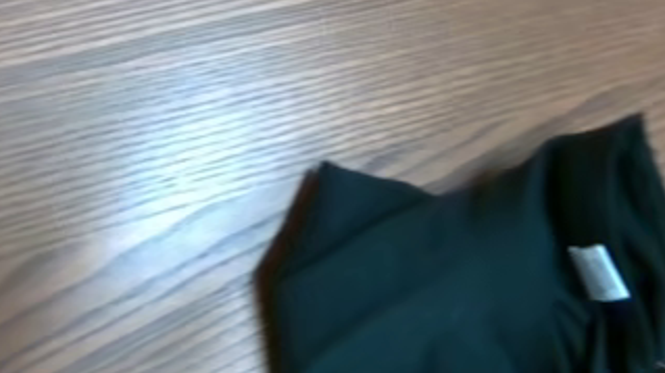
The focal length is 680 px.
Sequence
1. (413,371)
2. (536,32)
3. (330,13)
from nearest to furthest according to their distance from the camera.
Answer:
1. (413,371)
2. (330,13)
3. (536,32)

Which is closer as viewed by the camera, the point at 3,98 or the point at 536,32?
the point at 3,98

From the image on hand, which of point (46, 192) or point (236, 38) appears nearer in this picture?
point (46, 192)

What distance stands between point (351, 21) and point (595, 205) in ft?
0.539

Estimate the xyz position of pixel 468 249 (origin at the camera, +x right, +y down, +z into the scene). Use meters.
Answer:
(0.071, 0.032, 0.360)

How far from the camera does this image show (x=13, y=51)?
12.79 inches

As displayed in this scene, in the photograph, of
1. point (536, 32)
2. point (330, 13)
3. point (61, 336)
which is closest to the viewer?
point (61, 336)

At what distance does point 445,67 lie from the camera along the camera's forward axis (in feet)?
1.311

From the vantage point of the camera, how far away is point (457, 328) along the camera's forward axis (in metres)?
0.357

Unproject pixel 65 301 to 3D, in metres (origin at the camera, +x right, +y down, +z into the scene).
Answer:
(-0.127, 0.054, 0.323)

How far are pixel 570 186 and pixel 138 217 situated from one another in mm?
218

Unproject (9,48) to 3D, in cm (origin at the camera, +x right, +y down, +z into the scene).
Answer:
(-15.8, -6.7, 32.5)

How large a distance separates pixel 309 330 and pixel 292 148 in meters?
0.095

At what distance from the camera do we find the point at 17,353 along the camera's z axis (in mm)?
315

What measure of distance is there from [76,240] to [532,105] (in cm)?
27.3

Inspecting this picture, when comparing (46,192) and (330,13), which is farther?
(330,13)

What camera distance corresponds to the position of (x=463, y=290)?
0.358 metres

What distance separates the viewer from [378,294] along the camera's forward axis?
1.168ft

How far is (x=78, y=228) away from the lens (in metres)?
0.327

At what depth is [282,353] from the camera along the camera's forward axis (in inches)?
13.57

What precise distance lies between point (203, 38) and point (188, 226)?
0.325ft

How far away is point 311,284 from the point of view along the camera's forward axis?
0.344m

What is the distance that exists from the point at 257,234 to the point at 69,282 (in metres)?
0.094
